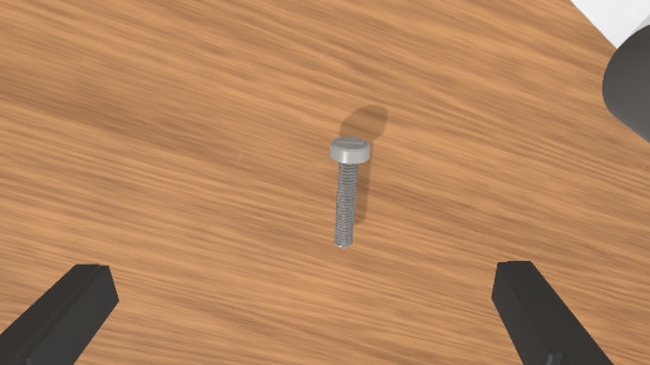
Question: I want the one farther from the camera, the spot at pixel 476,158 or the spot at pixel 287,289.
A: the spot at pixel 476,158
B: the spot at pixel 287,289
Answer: B

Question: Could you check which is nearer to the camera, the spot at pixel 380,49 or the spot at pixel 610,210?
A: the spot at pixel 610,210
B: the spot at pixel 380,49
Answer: B

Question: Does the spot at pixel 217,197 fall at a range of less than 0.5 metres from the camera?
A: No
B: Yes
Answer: B

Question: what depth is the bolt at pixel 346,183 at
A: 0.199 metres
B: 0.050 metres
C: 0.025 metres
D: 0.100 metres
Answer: A

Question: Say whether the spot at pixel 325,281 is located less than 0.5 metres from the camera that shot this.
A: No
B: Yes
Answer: B

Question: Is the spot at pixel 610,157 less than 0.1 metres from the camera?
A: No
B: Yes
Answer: A

